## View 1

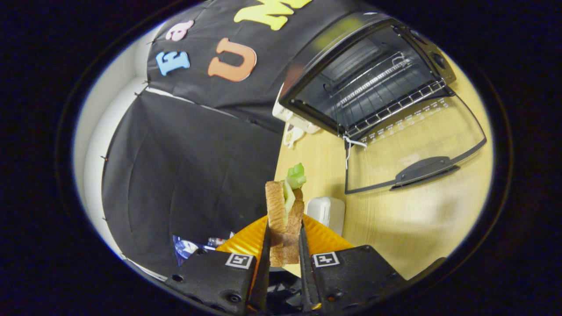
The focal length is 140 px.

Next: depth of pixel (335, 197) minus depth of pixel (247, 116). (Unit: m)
My estimate is -0.573 m.

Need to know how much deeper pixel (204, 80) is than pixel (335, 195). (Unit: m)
0.327 m.

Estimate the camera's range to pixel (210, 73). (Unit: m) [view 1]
The depth is 0.574 m.

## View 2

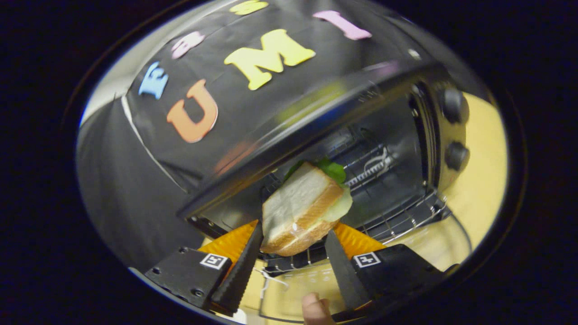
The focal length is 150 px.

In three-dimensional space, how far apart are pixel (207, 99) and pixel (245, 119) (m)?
Just about 0.231 m.

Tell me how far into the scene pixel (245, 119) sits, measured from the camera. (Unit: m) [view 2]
I'd say 0.529 m.

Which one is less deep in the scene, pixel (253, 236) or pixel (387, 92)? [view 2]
Pixel (387, 92) sits closer.

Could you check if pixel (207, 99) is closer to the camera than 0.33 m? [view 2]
no

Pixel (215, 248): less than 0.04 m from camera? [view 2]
no

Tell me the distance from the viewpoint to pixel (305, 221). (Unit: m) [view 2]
I'd say 0.104 m.

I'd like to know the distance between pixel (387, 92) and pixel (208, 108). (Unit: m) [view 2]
Around 0.662 m, point to point.

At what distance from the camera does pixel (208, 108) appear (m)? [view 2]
About 0.510 m.

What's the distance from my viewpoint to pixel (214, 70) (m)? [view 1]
It's about 0.552 m away.

